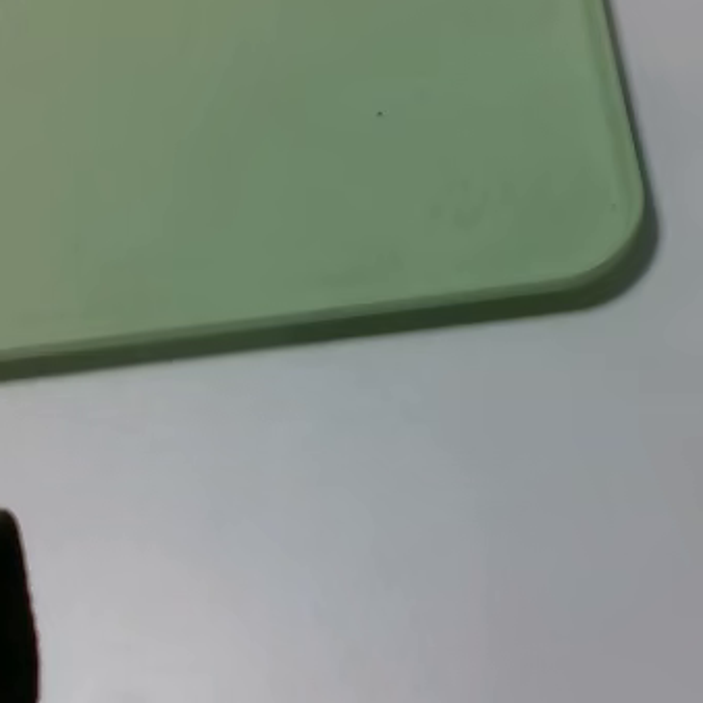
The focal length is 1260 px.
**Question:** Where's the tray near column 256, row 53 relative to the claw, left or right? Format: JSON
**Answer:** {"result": "left"}

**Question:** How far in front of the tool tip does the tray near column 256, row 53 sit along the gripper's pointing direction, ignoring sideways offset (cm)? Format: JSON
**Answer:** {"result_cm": 34.7}

